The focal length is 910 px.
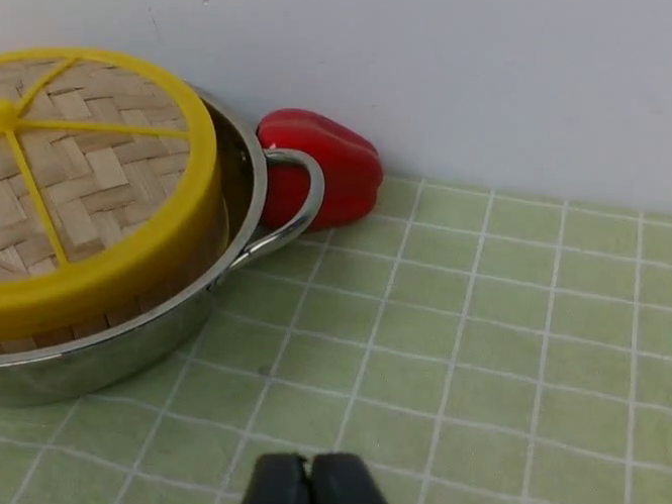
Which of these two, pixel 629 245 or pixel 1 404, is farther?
pixel 629 245

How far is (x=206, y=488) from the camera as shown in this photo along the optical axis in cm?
45.9

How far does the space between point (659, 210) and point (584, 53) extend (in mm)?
129

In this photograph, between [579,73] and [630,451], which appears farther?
[579,73]

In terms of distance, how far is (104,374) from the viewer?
47.0 cm

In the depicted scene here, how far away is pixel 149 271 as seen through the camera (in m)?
0.46

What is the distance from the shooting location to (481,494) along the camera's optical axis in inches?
18.08

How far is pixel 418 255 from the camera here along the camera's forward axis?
23.37 inches

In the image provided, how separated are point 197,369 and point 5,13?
31.5 centimetres

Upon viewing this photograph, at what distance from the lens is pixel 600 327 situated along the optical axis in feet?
1.80

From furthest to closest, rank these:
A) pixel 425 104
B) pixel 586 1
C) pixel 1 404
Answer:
pixel 425 104
pixel 586 1
pixel 1 404

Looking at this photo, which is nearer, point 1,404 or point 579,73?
point 1,404

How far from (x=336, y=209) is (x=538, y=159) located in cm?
14.3

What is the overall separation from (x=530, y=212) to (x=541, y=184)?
2.7cm

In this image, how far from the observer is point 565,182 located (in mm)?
636

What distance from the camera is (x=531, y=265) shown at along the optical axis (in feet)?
1.93

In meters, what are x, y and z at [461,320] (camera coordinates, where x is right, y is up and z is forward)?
(0.074, -0.041, 0.551)

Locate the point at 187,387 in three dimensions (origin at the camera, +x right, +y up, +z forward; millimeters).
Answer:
(-83, -76, 508)

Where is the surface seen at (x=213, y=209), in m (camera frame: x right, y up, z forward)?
(-0.067, 0.023, 0.503)

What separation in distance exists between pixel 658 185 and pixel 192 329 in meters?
0.32

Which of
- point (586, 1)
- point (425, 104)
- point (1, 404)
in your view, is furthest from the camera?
point (425, 104)

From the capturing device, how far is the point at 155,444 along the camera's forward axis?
18.83 inches

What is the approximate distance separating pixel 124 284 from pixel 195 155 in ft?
0.31
